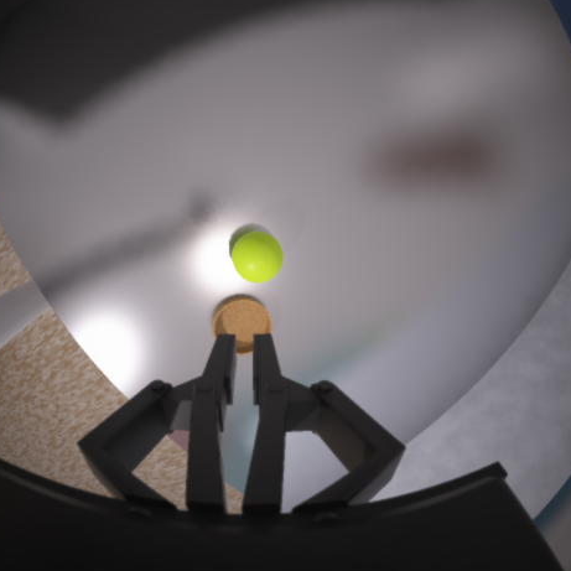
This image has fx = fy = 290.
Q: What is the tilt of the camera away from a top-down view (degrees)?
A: 23°.
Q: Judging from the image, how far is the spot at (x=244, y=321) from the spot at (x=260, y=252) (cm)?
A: 11.0 cm.
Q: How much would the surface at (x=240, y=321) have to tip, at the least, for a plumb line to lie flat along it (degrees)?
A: 90°.
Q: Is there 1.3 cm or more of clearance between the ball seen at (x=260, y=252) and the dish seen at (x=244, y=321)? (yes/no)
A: Yes.
